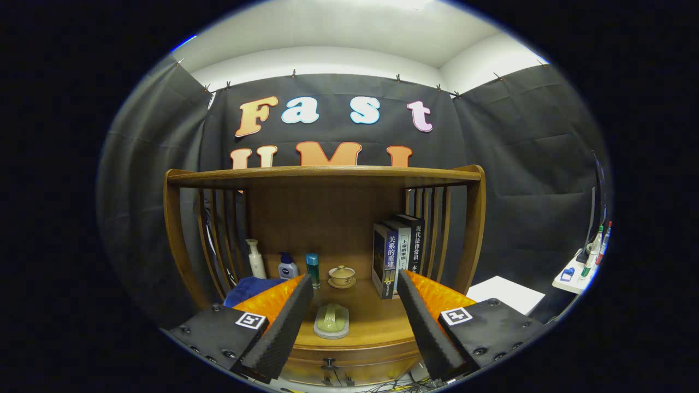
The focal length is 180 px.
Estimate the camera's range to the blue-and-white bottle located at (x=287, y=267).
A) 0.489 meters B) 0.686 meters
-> A
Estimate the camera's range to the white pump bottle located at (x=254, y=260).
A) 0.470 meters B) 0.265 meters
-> A
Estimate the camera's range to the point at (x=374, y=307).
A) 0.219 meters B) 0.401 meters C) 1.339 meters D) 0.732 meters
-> B
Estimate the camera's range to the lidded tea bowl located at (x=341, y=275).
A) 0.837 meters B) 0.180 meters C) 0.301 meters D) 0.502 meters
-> D
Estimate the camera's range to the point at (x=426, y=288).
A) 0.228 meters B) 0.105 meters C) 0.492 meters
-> B
